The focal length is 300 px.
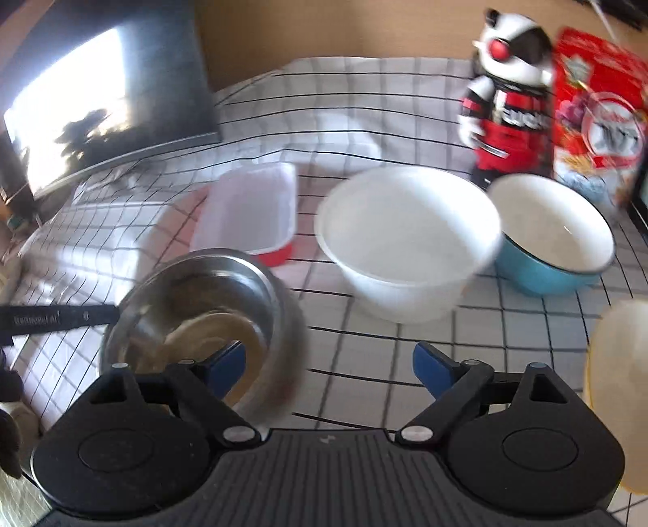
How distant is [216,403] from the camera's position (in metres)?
0.066

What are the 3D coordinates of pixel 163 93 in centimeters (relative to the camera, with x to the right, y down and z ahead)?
(-23.2, -25.2, 32.4)

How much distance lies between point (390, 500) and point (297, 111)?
0.442m

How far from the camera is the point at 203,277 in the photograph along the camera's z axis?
9.52 inches

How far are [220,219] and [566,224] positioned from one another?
1.288 ft

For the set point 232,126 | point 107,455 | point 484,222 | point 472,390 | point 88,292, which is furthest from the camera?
point 232,126

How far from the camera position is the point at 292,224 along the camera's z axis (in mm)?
305

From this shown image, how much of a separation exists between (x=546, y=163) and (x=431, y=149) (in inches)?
6.35

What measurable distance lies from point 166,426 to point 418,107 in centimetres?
45.1

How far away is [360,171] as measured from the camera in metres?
0.390

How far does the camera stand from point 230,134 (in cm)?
43.3

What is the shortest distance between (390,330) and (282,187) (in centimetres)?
23.5

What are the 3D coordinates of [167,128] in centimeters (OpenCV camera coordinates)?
(-23.8, -21.3, 36.4)

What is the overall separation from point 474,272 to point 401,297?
0.052 m

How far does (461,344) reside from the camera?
22.7cm

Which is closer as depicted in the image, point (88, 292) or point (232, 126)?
point (88, 292)

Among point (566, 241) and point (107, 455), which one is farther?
point (566, 241)

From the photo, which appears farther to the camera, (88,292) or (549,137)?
(88,292)

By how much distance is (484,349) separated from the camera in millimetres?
219

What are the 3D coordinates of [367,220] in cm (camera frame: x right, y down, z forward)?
(3.6, -4.7, 27.0)

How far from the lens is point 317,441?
0.054 m

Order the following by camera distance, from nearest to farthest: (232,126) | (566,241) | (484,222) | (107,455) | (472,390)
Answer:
(107,455), (472,390), (484,222), (566,241), (232,126)

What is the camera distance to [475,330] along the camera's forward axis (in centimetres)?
23.3
